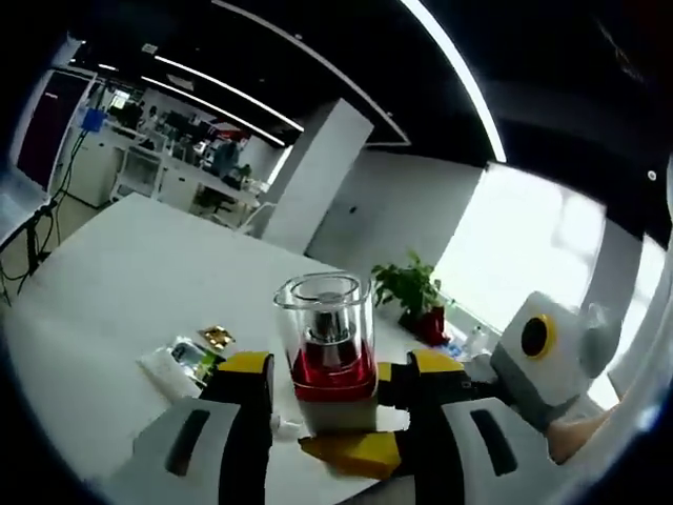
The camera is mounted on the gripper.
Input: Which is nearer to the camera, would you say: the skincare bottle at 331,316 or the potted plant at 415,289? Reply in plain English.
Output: The skincare bottle.
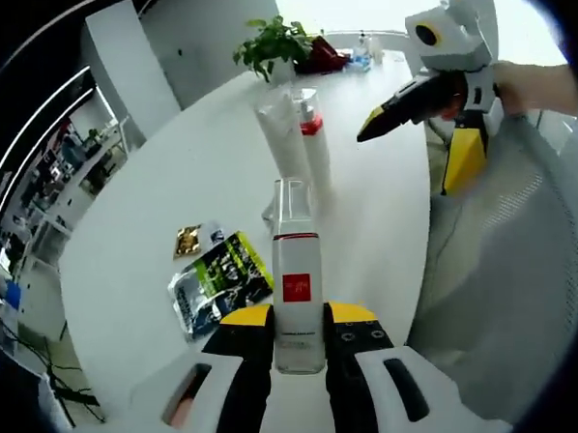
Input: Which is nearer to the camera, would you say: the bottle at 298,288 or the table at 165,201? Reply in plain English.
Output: The bottle.
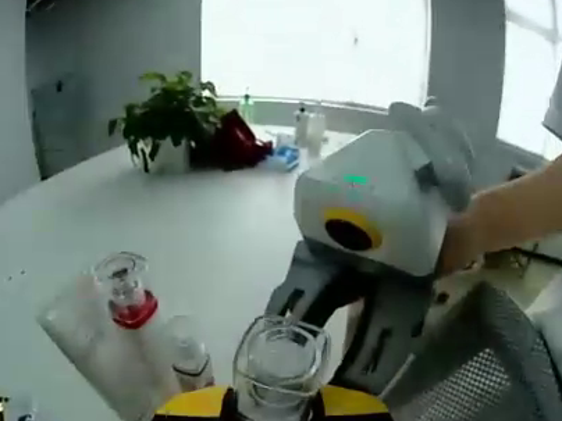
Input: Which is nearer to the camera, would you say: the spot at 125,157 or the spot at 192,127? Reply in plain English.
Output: The spot at 192,127.
